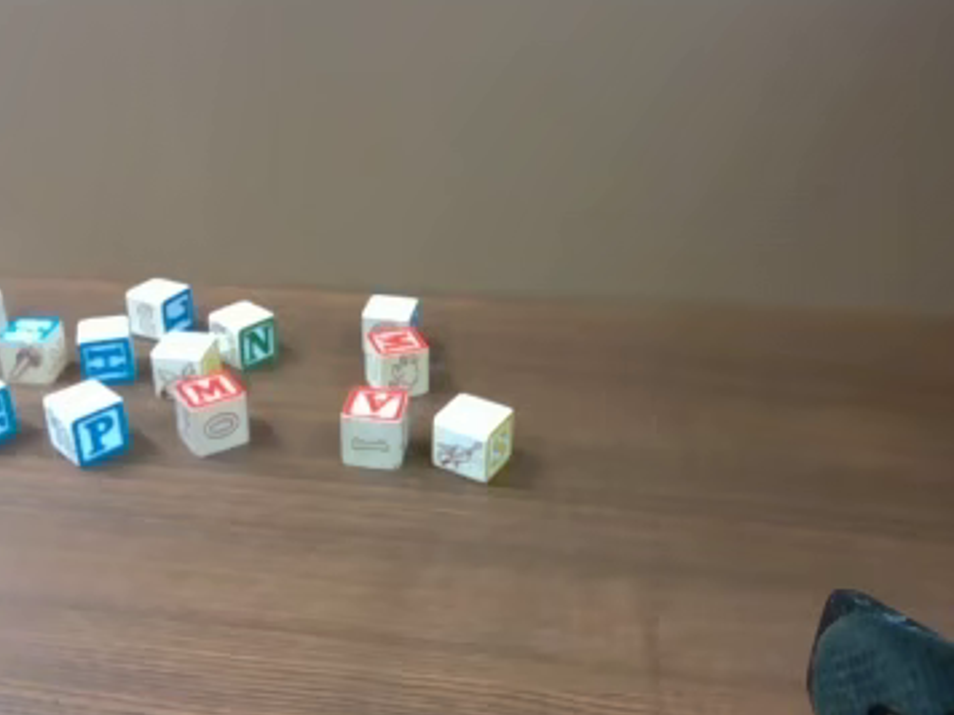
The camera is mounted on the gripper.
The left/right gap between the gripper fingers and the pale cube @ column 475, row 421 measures 38 mm to the right.
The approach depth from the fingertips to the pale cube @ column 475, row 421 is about 296 mm.
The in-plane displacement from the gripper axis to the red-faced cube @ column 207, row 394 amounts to 98 mm to the left and 153 mm down.
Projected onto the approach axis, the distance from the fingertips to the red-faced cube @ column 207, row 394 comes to 317 mm.
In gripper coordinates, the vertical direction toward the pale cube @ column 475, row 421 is down.
